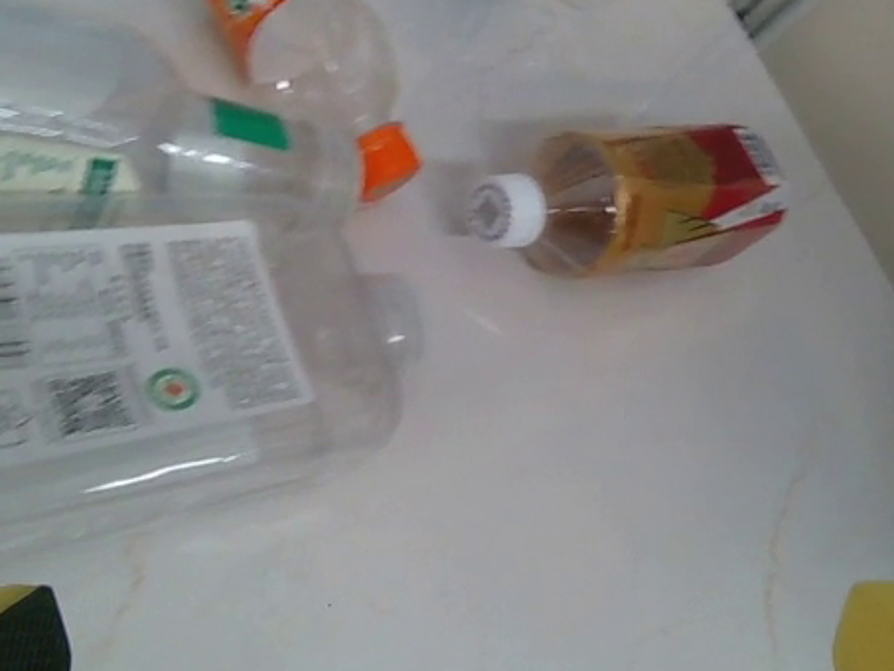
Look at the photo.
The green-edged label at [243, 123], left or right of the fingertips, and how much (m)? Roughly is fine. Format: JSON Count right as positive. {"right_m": -0.07}
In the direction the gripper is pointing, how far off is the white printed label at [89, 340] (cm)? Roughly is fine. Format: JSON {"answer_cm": 10}
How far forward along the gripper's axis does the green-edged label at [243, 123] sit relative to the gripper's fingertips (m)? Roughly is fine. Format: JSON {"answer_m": 0.19}
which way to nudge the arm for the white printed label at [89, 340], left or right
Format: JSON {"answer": "left"}
